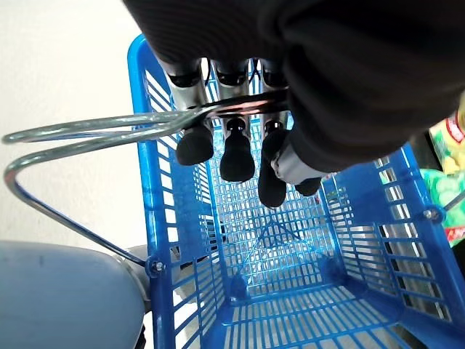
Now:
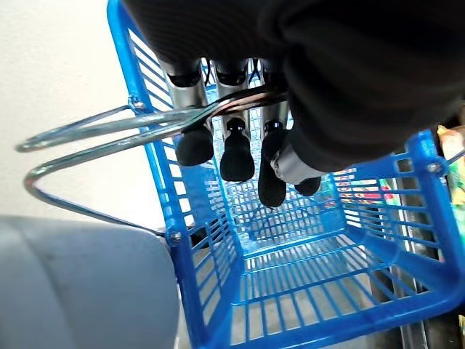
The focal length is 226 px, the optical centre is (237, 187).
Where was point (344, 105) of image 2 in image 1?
on the gripper
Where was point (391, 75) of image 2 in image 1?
on the gripper
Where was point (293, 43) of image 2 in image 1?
on the gripper
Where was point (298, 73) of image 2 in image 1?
on the gripper
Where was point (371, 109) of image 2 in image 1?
on the gripper
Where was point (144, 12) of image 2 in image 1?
on the gripper
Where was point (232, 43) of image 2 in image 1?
on the gripper
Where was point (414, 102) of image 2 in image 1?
on the gripper
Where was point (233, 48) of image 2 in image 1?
on the gripper
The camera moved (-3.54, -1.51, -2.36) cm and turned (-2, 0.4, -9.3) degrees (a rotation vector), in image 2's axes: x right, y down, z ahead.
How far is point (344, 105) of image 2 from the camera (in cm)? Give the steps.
In image 1: it moves with the camera, so can't triangulate
Estimated depth ≈ 6.1 cm
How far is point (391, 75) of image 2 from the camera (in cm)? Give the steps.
In image 1: it moves with the camera, so can't triangulate
Estimated depth ≈ 4.9 cm
